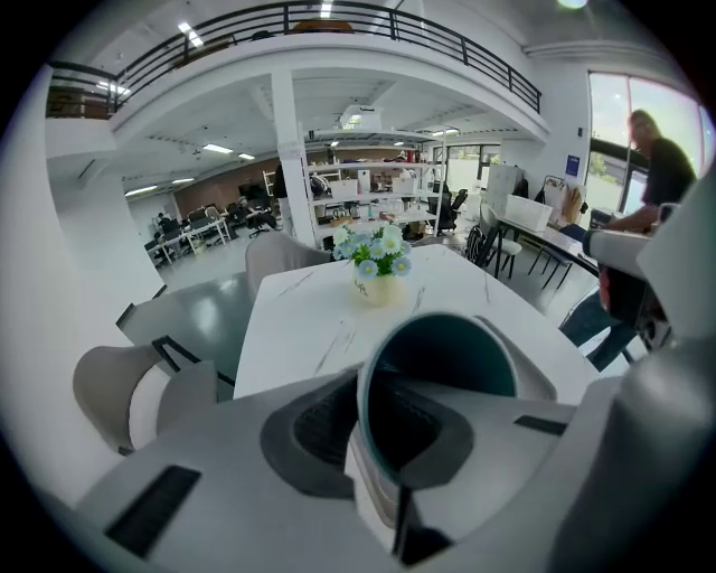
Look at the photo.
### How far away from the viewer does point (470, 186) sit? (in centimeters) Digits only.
457.5

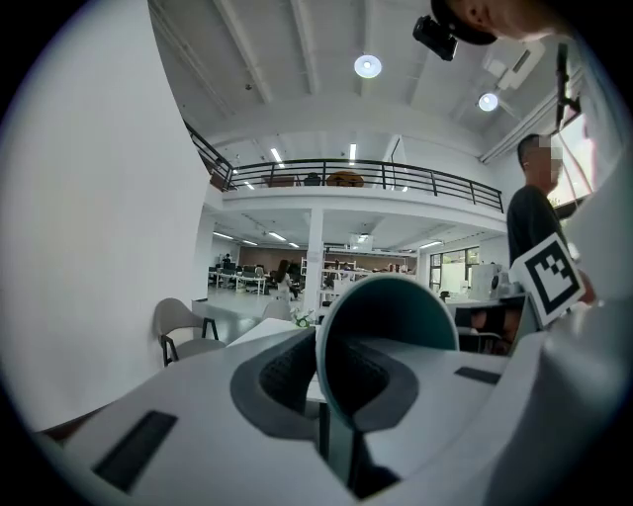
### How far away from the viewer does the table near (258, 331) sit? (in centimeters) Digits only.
87.0

